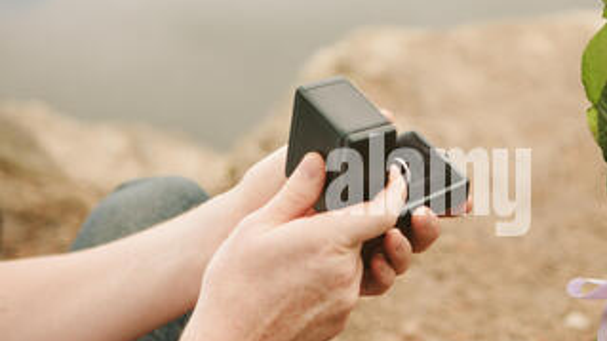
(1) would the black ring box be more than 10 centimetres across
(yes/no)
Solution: no
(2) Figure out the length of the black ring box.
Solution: approximately 13.7 centimetres
